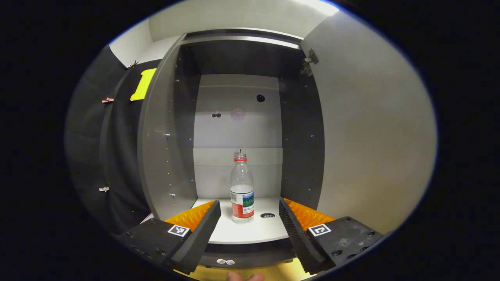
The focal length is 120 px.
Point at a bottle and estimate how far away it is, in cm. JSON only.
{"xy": [242, 178], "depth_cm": 29.2}
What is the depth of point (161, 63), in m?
0.17
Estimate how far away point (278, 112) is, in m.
0.51
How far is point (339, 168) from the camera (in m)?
0.19
